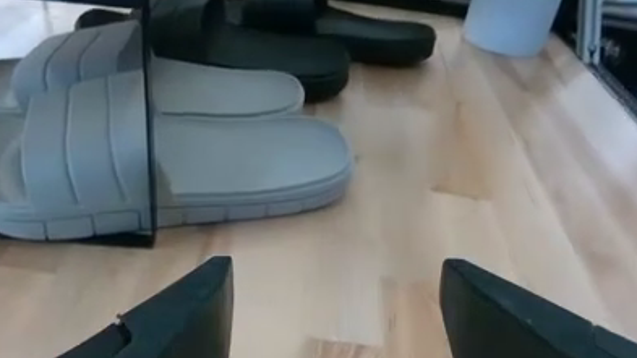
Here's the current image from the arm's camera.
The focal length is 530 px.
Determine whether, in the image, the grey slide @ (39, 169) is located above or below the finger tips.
above
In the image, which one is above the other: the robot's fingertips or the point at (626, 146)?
the point at (626, 146)
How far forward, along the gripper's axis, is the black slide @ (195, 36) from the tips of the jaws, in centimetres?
36.6 cm
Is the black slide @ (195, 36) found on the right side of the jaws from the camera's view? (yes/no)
no
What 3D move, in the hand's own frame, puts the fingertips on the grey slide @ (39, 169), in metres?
left 0.150 m; down 0.033 m; forward 0.177 m
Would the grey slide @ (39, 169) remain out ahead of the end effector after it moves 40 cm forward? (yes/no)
no
